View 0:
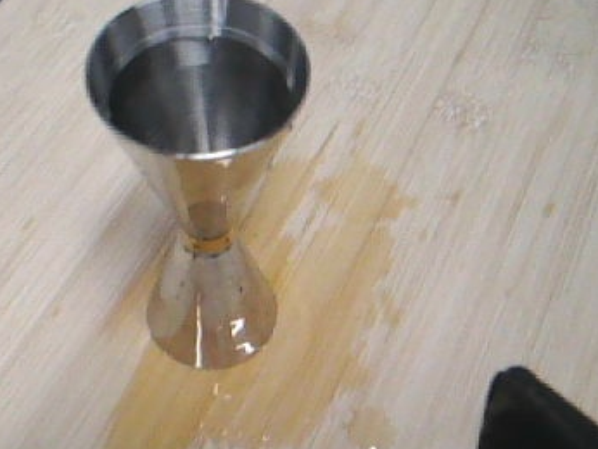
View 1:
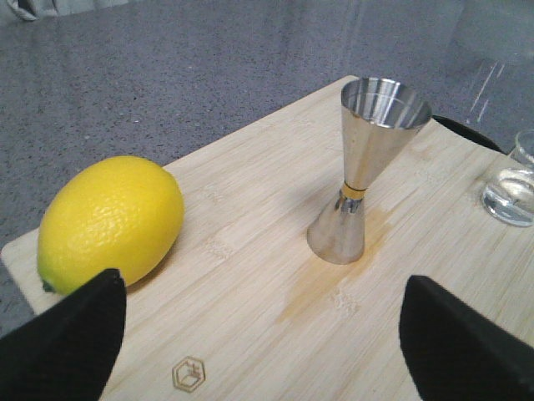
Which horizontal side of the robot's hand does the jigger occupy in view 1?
right
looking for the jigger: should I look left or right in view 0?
left
